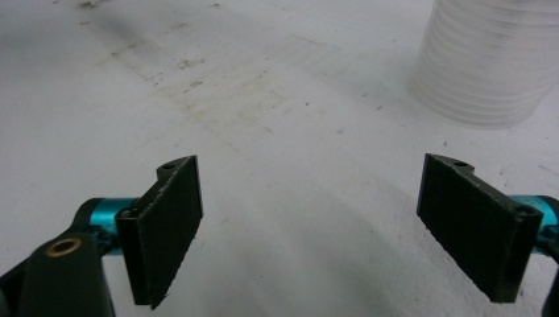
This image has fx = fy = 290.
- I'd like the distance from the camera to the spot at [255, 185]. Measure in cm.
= 14.3
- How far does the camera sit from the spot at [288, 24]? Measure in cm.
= 26.0
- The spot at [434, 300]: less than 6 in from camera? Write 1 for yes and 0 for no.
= 1
